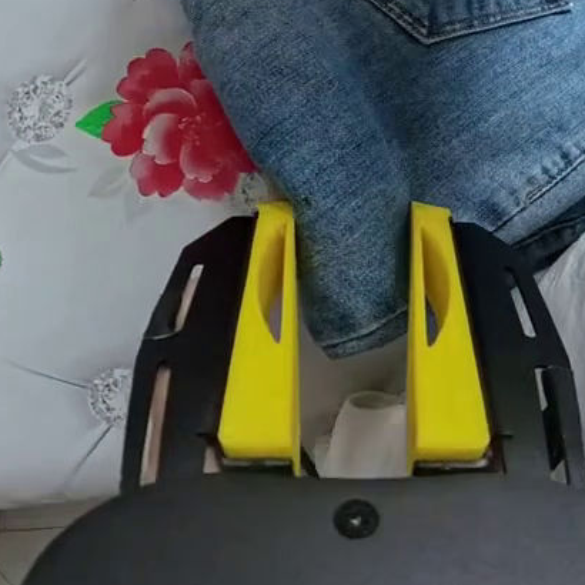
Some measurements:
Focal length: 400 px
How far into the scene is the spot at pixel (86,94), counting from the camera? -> About 7.6 in.
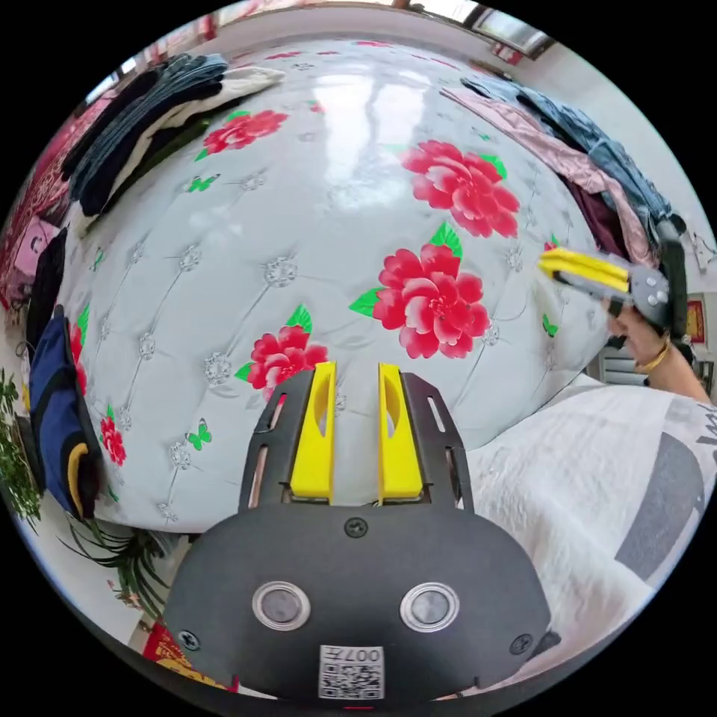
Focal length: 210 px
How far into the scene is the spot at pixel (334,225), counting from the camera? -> About 8.9 in.
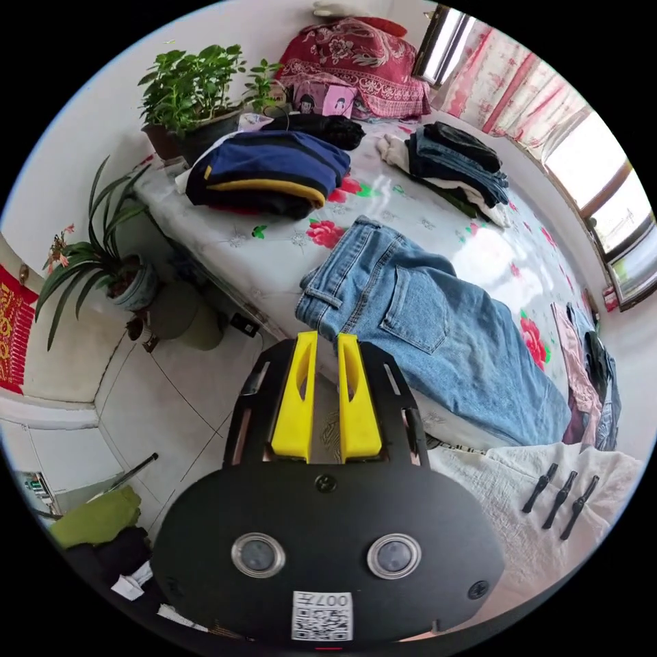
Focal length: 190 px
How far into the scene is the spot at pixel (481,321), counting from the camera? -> About 15.1 in.
